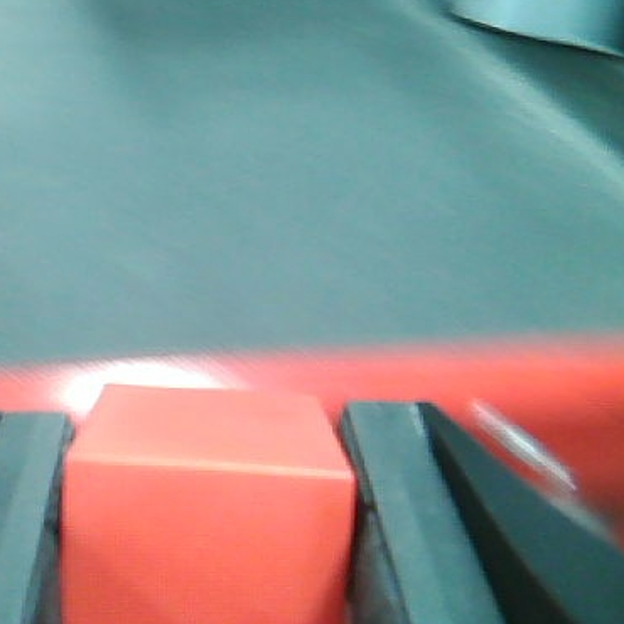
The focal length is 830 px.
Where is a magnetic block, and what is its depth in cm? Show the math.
Location: (208, 532)
Opposite edges: (61, 526), (351, 526)
Size in pixels = 351 − 61 = 290 px
Physical size ≈ 3.1 cm
Depth = focal length × physical size / size in pixels = 830 × 3.1 / 290 = 8.9 cm
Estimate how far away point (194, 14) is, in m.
0.943
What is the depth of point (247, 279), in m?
0.548
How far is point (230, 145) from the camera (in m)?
0.701
